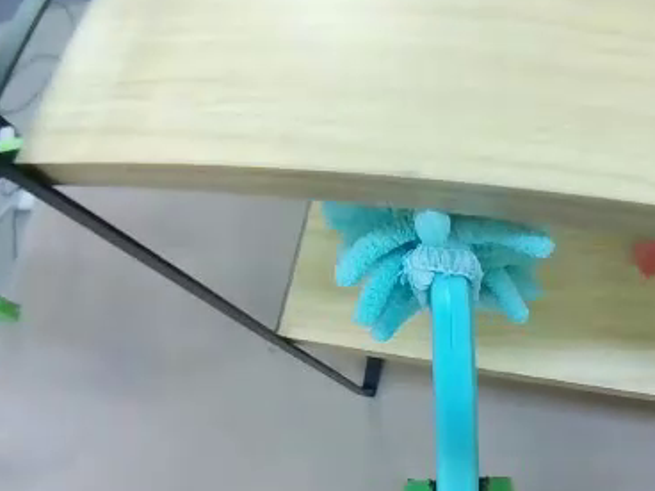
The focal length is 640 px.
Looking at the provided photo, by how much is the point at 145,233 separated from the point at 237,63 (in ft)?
1.483

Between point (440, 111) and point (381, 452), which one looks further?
point (381, 452)

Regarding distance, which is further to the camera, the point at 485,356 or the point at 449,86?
the point at 485,356

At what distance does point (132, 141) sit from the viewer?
0.494 feet

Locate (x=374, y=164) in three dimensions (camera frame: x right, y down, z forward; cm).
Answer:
(0.9, -1.6, 12.7)

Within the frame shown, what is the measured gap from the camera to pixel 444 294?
0.135m

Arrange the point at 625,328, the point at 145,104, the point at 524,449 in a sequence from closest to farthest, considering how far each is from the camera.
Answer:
the point at 145,104, the point at 625,328, the point at 524,449

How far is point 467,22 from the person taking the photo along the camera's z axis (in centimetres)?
13.4

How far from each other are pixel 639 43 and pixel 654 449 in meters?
0.350

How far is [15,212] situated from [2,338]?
4.564 ft

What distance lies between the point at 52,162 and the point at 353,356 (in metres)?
0.343

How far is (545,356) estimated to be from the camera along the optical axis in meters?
0.272

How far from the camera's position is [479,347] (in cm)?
28.3

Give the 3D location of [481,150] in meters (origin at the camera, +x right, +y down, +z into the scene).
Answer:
(0.029, -0.019, 0.120)

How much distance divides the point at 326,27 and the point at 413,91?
30mm

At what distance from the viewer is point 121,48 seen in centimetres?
16.6

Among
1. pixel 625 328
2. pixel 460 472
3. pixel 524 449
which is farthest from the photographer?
pixel 524 449

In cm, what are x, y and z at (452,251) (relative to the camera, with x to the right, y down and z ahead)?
(2.7, 0.1, 13.6)

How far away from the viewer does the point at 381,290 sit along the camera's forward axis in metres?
0.148

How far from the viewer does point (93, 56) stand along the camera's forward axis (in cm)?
16.9

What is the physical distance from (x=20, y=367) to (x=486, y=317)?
0.478 m

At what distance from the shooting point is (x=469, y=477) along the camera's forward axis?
0.121 meters

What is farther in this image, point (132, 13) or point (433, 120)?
point (132, 13)
